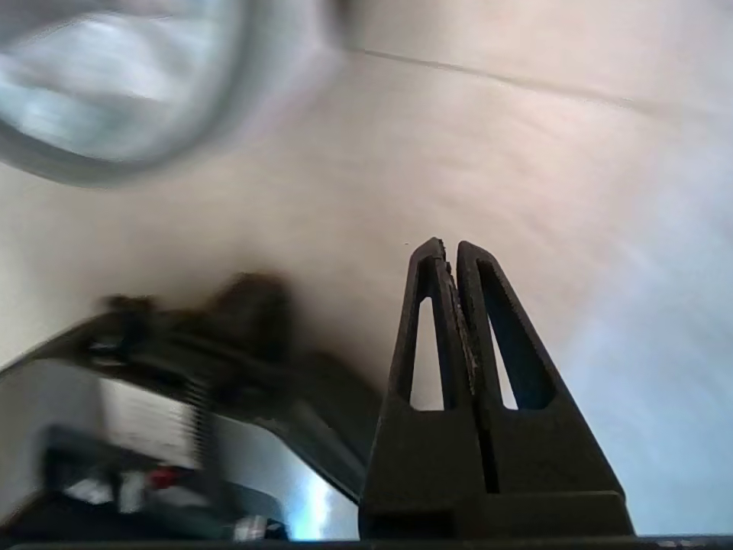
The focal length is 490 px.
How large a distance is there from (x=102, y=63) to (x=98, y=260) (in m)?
0.419

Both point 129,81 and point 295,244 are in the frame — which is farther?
point 295,244

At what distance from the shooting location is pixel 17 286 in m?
0.801

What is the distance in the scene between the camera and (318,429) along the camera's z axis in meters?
0.491

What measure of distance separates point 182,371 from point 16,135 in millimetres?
239

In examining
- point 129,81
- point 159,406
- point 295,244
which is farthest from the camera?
point 295,244

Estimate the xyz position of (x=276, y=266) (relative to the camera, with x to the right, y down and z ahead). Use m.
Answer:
(-0.118, -0.011, 0.661)

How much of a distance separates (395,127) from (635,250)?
0.989 feet

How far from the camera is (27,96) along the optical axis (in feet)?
1.143

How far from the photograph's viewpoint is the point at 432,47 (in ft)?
1.614

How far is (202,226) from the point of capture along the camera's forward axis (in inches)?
25.85

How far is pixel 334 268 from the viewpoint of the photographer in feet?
2.102

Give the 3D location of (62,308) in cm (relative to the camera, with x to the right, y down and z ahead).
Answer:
(-46.3, 5.2, 79.5)

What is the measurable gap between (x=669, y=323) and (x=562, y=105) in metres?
0.292

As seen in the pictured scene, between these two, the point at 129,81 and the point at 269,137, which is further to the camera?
the point at 269,137

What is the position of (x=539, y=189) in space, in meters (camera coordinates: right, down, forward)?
(0.190, -0.094, 0.525)

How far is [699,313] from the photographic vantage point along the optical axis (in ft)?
1.751

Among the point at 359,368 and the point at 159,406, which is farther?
the point at 359,368

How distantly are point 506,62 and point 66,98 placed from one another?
376 mm

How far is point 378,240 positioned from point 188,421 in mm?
286

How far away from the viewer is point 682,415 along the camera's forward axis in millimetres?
603

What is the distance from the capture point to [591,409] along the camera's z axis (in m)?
0.642

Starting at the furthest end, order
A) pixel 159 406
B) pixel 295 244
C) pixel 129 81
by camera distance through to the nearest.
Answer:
pixel 295 244
pixel 159 406
pixel 129 81
